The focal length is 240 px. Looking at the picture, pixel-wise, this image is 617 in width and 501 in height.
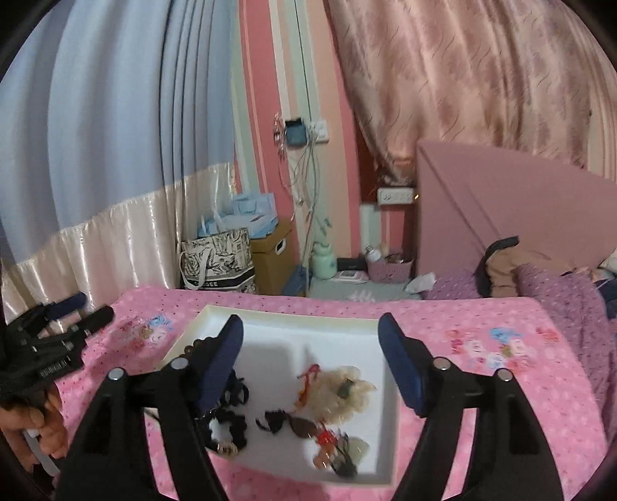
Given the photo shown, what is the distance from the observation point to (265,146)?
0.94 meters

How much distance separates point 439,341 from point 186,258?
0.73 m

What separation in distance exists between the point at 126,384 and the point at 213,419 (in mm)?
237

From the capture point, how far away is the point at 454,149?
28.26 inches

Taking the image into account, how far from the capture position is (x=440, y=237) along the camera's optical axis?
2.658 feet

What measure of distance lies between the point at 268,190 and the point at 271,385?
89.2cm

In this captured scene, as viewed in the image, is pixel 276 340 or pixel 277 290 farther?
pixel 277 290

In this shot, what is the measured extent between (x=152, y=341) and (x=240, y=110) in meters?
0.95

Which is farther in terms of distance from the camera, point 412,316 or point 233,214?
point 233,214

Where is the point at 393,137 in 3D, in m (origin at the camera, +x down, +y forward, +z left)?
(-0.460, 0.817, -0.332)

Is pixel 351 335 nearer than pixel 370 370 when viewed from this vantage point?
No

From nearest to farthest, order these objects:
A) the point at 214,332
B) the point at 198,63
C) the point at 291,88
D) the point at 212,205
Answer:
the point at 214,332
the point at 198,63
the point at 291,88
the point at 212,205

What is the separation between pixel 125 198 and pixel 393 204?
3.158 ft

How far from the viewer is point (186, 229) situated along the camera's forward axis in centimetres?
73.8

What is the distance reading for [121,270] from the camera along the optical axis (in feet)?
1.71

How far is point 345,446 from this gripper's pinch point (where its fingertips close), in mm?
180

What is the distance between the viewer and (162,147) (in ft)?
1.71

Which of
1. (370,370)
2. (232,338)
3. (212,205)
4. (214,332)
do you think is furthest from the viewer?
(212,205)

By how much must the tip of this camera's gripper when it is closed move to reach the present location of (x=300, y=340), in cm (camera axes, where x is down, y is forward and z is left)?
(9.8, 22.5, 1.5)

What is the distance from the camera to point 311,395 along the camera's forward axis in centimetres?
24.5

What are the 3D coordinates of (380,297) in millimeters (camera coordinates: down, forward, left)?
(174, 899, -278)

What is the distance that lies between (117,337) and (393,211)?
1025mm

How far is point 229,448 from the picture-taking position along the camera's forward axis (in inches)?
7.41

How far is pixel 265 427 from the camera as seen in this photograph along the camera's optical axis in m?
0.22

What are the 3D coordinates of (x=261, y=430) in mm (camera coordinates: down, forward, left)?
(210, 221, 57)

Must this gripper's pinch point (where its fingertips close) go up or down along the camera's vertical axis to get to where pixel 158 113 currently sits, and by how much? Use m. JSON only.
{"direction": "up", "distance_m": 0.419}

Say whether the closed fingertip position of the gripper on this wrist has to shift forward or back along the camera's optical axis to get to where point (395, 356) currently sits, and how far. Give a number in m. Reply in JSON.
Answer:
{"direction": "back", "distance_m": 0.040}
